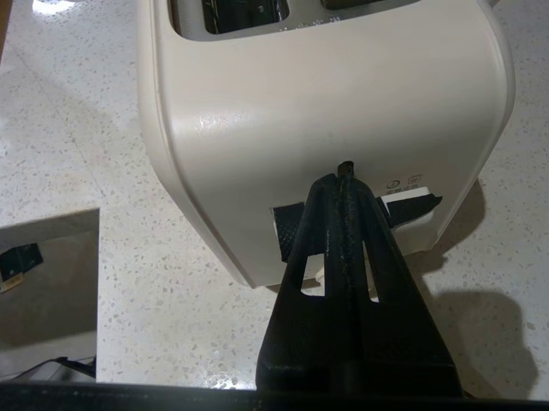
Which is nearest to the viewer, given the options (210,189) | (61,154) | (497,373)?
(210,189)

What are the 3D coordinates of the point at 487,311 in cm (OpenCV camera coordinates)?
(14.0, 7.0, 23.0)

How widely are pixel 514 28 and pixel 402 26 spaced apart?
297 mm

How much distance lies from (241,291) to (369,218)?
0.561 feet

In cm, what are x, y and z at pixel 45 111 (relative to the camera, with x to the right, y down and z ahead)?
(-20.5, -8.5, 34.5)

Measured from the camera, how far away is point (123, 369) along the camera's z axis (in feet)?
0.806

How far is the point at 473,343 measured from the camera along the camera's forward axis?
0.732 ft

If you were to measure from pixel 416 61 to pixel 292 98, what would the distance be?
0.131ft

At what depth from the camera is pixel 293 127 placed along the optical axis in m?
0.111

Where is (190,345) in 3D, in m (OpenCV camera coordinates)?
(-0.055, 0.093, 0.246)

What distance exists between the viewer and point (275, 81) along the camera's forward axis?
11.2cm

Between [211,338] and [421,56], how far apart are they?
210 millimetres

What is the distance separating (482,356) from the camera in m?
0.220

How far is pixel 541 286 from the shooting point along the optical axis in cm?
23.1

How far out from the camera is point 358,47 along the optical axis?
113 mm

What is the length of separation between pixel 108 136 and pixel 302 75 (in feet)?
0.857

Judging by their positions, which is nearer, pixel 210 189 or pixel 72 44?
pixel 210 189

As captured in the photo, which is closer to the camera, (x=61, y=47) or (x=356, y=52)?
(x=356, y=52)

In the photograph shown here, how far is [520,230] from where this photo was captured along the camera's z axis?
0.819 ft

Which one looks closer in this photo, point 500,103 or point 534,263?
point 500,103

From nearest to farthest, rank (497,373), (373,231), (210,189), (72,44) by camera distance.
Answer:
(373,231) < (210,189) < (497,373) < (72,44)

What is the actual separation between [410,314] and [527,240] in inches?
8.93

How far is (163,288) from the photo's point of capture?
0.264m
